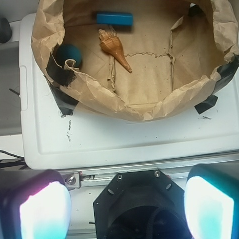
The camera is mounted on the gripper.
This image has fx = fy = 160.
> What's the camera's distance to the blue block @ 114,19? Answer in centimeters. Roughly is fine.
approx. 27 cm
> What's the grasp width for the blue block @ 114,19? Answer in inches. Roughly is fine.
approx. 1 in
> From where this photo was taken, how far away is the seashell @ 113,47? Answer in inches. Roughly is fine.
approx. 11 in
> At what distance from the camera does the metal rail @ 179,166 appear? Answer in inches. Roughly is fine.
approx. 11 in
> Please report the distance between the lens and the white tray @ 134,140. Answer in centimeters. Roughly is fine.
approx. 28 cm
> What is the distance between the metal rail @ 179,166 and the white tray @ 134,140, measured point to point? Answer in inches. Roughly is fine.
approx. 4 in
